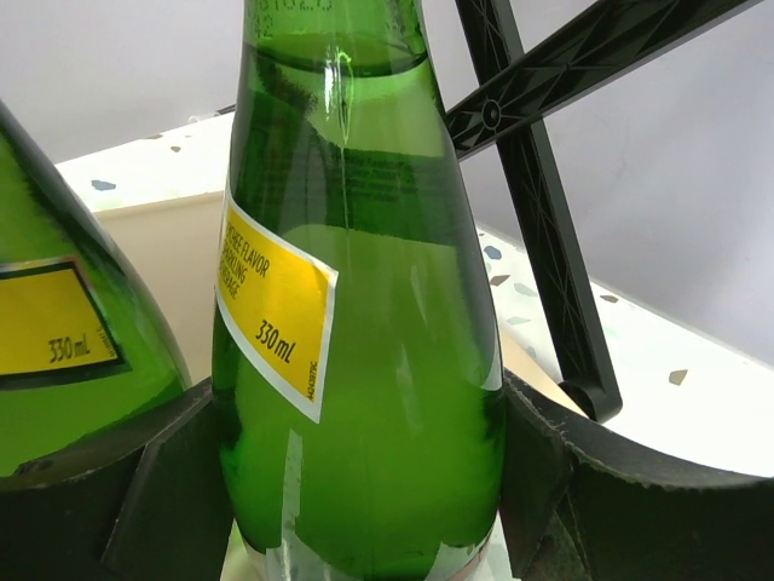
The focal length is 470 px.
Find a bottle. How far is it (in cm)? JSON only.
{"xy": [358, 368], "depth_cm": 8.0}
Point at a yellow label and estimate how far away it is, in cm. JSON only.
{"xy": [275, 295], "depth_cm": 8.0}
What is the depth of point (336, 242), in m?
0.078
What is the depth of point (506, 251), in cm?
34.3
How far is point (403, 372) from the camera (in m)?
0.082
